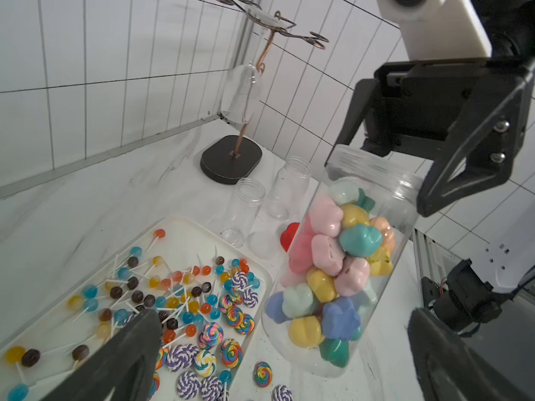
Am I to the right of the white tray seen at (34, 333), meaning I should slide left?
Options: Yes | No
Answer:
Yes
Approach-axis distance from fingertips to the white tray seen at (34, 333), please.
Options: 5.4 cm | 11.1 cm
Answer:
11.1 cm
